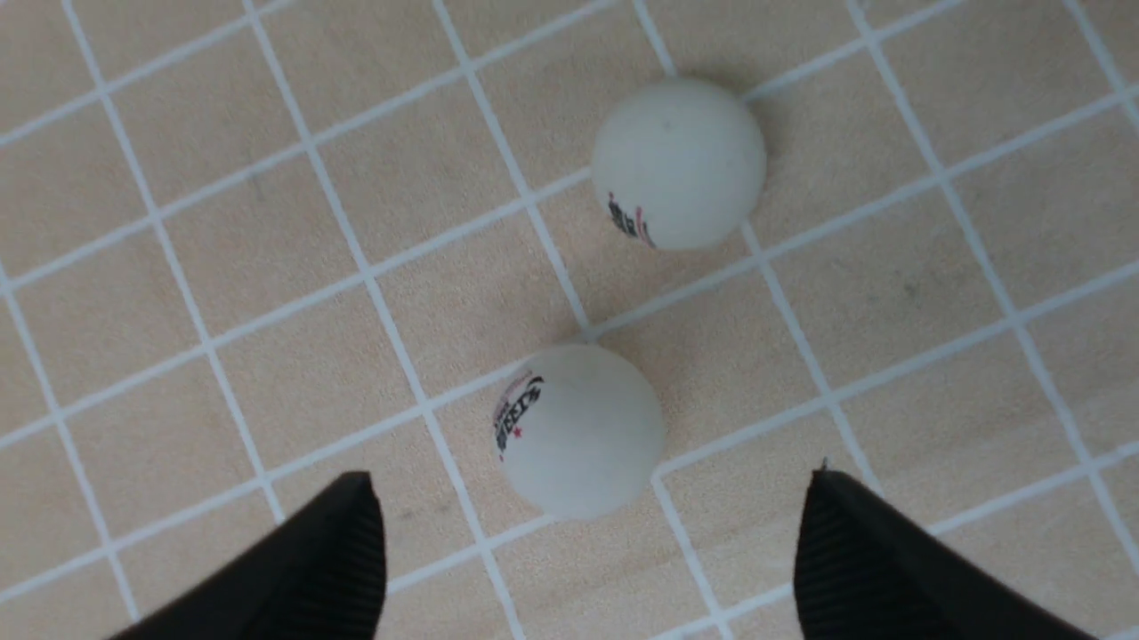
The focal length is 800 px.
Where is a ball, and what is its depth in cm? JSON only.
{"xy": [678, 167], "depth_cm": 16.8}
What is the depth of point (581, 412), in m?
0.17
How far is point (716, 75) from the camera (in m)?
0.21
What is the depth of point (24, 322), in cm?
22.3
